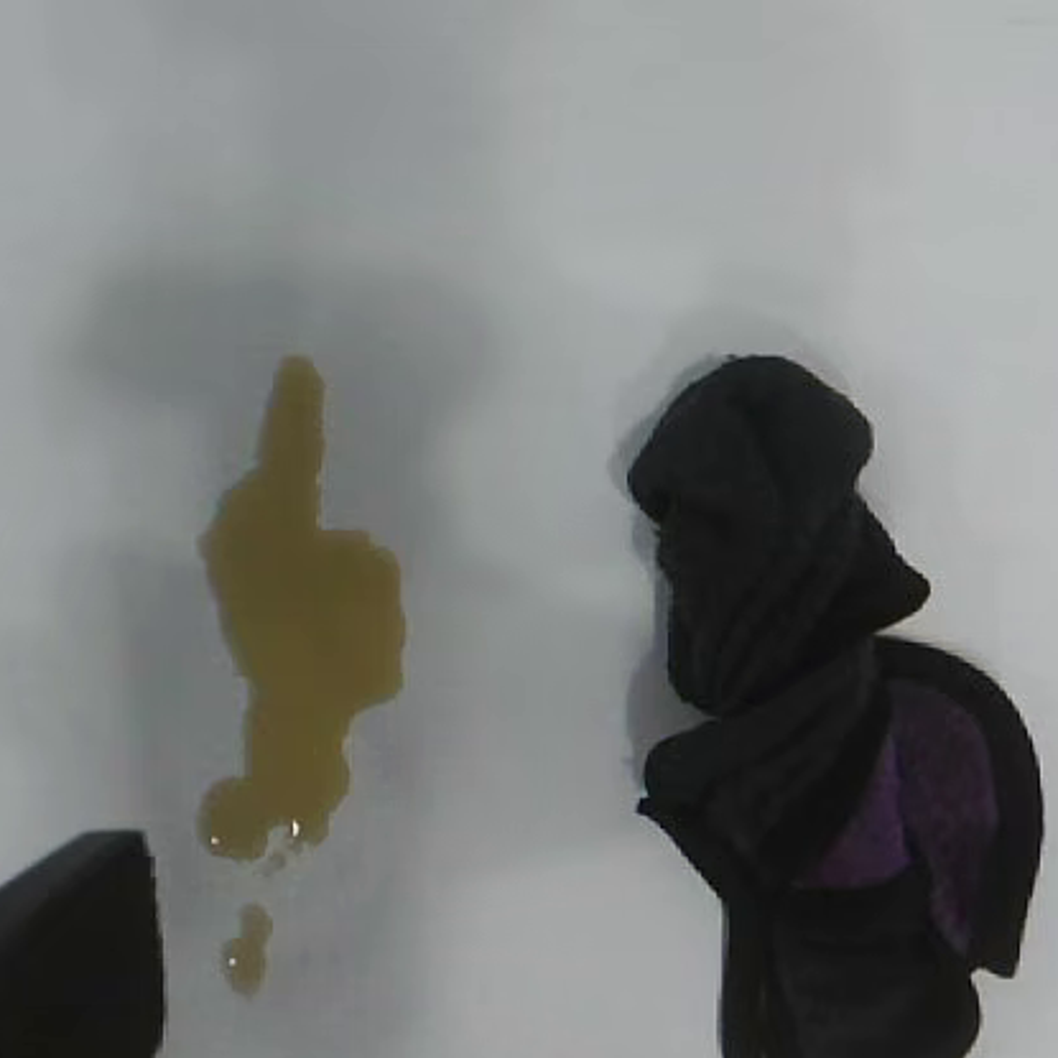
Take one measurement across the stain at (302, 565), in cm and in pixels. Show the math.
True span ≈ 11.0 cm
Edge pixels: (300, 850), (305, 361)
Apparent span = √((305 − 300)² + (850 − 361)²) = 489 px
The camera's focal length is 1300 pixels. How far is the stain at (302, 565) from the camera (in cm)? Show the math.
Depth = focal length × true span ÷ apparent span = 1300 × 11.0 ÷ 489 = 29.2 cm
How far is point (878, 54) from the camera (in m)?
0.276
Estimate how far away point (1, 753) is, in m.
0.308
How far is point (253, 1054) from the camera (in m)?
0.285
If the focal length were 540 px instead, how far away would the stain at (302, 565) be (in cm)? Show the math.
Depth = focal length × true span ÷ apparent span = 540 × 11.0 ÷ 489 = 12.1 cm
